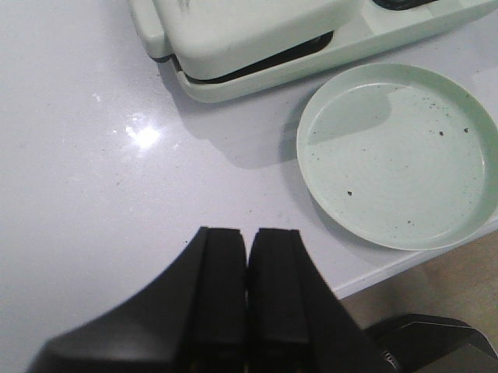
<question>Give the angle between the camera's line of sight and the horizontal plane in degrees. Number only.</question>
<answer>70</answer>
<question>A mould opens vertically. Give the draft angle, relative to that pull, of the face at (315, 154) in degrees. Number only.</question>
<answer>89</answer>
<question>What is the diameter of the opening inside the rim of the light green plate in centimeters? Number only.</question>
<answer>17.6</answer>
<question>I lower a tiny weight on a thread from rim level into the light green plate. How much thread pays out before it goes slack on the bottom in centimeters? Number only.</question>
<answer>1.5</answer>
